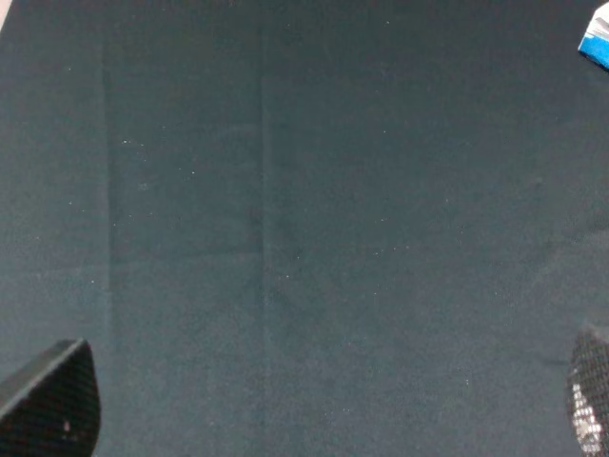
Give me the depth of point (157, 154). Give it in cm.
Around 43.3 centimeters.
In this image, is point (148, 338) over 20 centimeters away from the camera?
yes
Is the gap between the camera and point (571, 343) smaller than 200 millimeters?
no
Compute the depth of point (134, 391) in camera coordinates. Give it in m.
0.341 meters from the camera.
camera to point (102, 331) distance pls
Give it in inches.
Depth: 14.2 inches.
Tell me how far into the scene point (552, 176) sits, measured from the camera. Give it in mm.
423 millimeters, roughly.
